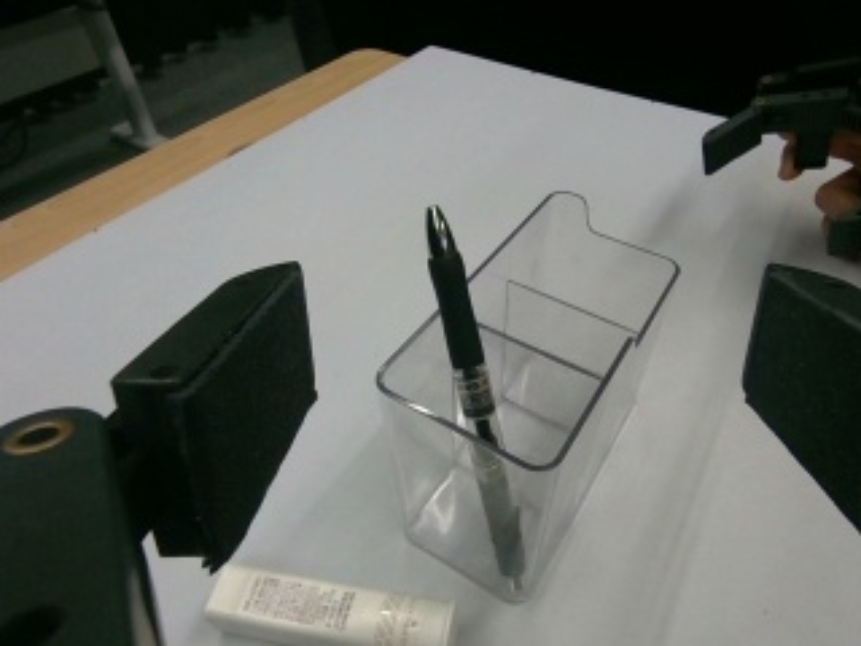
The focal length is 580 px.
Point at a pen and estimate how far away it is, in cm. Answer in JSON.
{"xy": [445, 262], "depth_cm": 18.7}
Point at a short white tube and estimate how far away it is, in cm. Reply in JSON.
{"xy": [270, 606], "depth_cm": 20.5}
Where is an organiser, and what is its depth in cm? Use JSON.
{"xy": [539, 308], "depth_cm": 23.8}
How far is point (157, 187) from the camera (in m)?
0.464
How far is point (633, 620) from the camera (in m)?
0.224
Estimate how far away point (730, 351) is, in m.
0.325
